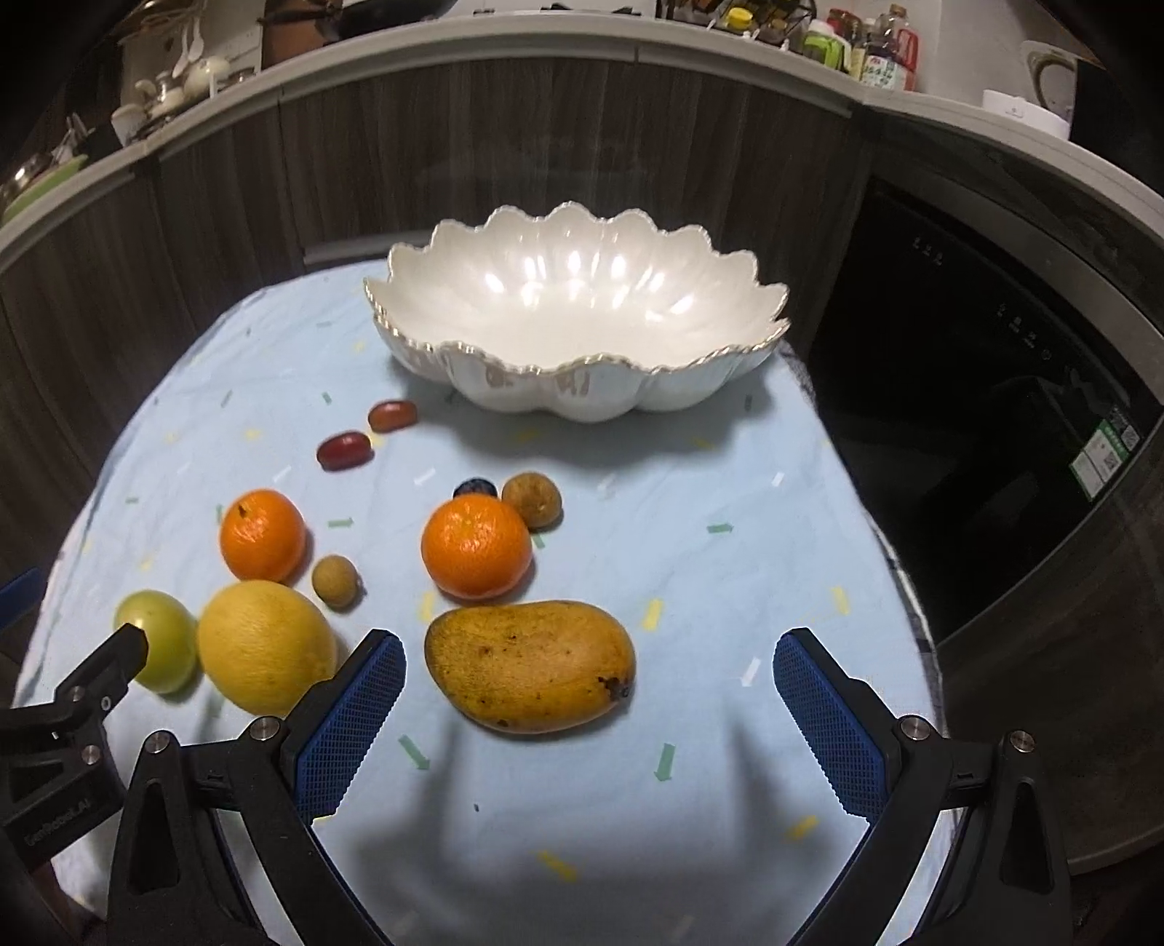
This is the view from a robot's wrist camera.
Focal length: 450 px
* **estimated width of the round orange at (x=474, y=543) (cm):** 4.5
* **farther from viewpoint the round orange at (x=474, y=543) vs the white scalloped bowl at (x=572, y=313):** white scalloped bowl
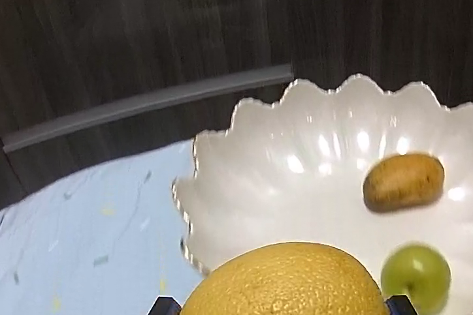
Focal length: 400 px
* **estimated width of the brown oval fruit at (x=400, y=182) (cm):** 4.6
